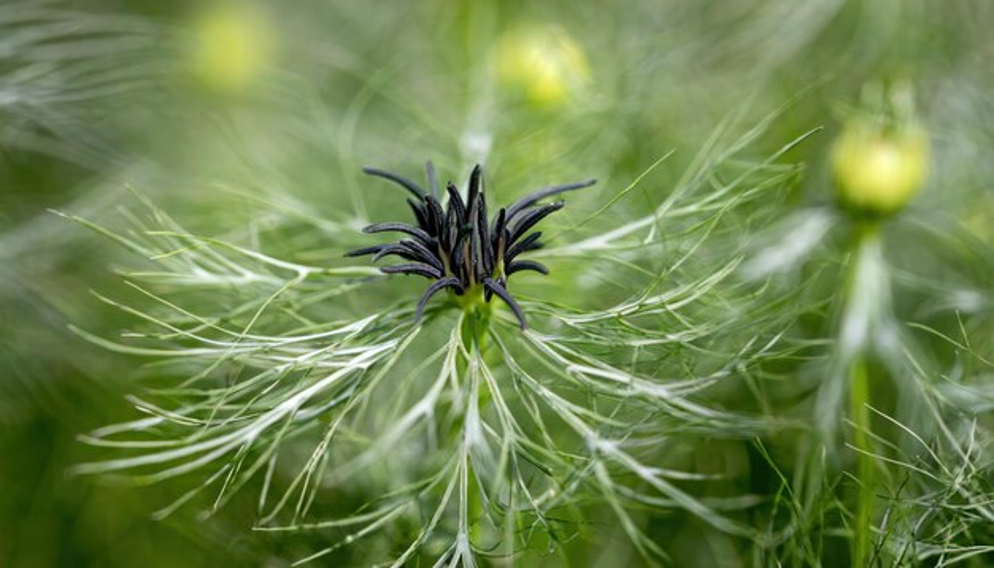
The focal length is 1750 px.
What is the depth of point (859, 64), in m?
0.27
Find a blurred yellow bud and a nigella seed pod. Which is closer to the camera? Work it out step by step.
Blurred yellow bud: pixel (878, 165), depth ≈ 23.1 cm
Nigella seed pod: pixel (464, 238), depth ≈ 19.6 cm
Compare the depths: 19.6 < 23.1
Closer to the camera: nigella seed pod
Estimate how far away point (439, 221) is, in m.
0.20
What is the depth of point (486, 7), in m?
0.29
